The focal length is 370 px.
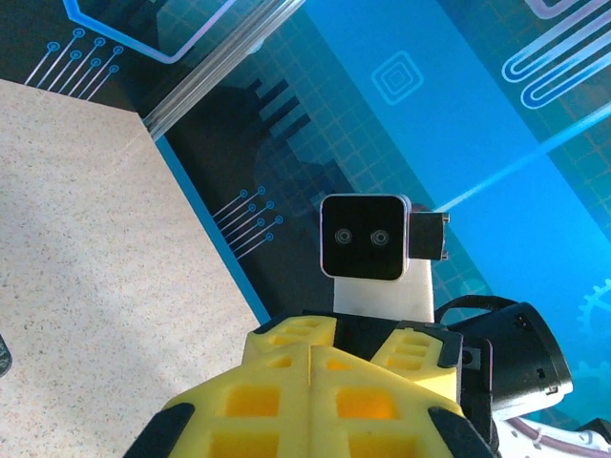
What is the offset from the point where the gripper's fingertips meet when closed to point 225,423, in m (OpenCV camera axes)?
(-0.014, -0.003, -0.035)

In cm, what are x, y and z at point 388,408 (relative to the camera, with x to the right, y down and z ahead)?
(1.5, 3.4, 6.9)

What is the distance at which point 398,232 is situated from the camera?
0.572 feet

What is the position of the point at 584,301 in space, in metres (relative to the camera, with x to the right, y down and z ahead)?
(0.460, 0.121, 0.605)

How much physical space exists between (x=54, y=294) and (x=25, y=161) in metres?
0.204

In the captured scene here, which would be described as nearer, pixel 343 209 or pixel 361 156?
pixel 343 209

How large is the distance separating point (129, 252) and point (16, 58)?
1.077 feet

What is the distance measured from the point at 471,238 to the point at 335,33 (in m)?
0.458

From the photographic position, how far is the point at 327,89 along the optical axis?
722mm

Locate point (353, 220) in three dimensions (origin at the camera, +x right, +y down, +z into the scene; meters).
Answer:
(0.023, -0.004, 0.182)

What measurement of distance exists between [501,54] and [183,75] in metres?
0.611

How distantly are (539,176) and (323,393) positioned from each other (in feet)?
2.219

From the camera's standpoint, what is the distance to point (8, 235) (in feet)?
1.434

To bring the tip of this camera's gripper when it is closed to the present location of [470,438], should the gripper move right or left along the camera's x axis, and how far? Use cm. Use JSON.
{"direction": "right", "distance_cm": 2.3}

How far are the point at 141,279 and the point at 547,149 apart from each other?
0.680m

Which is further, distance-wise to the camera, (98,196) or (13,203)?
(98,196)

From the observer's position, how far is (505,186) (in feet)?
2.066

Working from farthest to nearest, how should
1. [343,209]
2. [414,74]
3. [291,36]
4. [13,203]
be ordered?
1. [291,36]
2. [414,74]
3. [13,203]
4. [343,209]

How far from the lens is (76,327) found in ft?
1.456

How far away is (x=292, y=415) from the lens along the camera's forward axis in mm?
60

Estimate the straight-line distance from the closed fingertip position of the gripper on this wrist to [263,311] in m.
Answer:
0.728

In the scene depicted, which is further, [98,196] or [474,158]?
[474,158]

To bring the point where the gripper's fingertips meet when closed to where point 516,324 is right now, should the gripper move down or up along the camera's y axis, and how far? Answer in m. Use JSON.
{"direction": "down", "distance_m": 0.023}

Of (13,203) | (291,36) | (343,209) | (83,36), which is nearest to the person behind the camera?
(343,209)

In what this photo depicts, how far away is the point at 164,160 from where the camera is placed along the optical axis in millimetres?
791

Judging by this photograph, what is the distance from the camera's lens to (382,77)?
0.683 m

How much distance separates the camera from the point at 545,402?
0.209 meters
